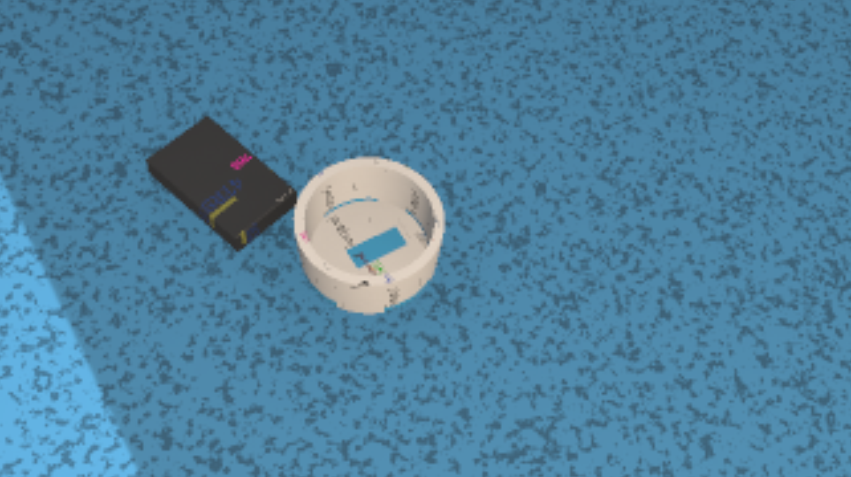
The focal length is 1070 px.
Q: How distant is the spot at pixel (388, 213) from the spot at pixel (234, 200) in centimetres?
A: 8 centimeters.
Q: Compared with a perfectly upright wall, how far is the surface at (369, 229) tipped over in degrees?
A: 90°.
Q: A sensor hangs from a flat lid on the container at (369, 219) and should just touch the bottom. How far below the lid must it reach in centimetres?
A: 3 centimeters.
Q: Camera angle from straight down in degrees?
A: 31°.
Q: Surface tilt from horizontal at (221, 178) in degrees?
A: 0°.
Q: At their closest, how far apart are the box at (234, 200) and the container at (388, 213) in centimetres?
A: 1 centimeter.
